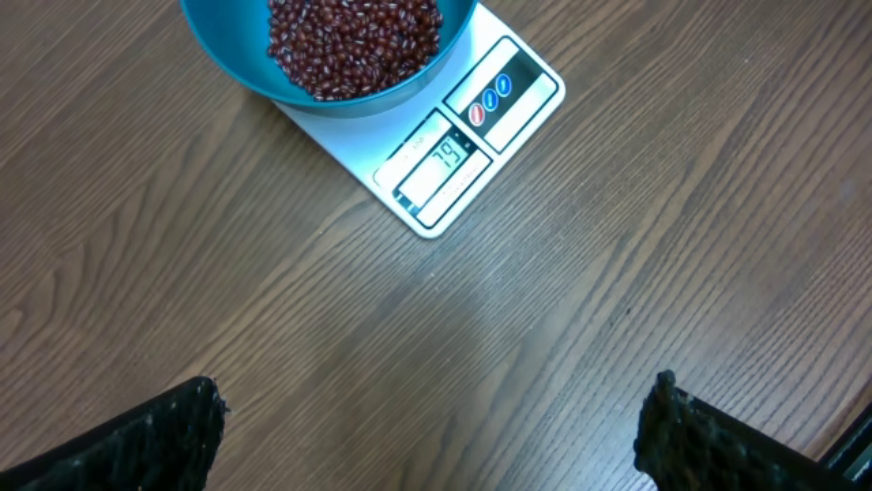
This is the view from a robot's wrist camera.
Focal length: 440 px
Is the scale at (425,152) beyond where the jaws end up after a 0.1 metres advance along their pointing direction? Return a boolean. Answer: True
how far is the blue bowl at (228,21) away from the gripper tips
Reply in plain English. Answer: Straight-line range from the fingertips to the blue bowl: 0.271 metres.
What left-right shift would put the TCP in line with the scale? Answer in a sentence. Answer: Centering the tool tip on the scale calls for a sideways translation of 0.009 metres to the left.
